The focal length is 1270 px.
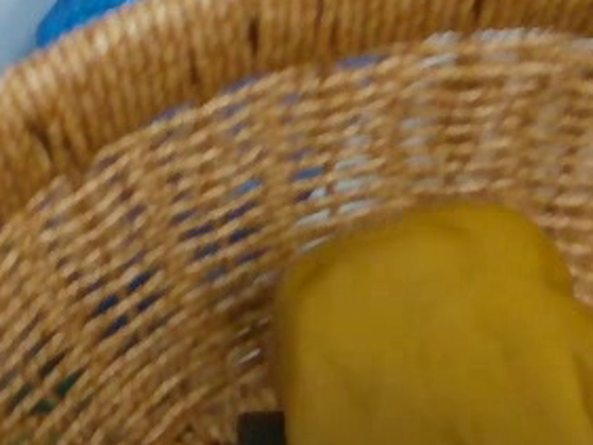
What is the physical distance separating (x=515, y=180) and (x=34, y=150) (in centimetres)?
9.3

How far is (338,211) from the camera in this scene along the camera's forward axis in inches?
9.85

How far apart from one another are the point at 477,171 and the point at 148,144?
0.065 m

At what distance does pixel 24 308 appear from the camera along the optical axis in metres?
0.228

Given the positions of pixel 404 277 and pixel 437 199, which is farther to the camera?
pixel 437 199

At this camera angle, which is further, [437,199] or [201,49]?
[437,199]

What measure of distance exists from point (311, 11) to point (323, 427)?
0.080 meters

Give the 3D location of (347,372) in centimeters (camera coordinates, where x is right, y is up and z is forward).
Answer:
(0.7, -2.1, 17.6)

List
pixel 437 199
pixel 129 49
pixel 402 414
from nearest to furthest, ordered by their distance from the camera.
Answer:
pixel 402 414
pixel 129 49
pixel 437 199

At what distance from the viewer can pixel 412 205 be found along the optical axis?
0.252 metres

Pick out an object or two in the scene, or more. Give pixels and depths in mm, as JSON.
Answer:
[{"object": "yellow-brown potato", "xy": [446, 397], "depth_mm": 172}]

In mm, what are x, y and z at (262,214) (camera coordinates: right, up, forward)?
(-6, 2, 246)

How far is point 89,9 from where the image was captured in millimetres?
407

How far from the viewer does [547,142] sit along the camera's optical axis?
245mm

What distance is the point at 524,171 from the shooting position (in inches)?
9.81

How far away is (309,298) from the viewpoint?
18.5 centimetres

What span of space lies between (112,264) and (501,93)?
78mm

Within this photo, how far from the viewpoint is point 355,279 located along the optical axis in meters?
0.185
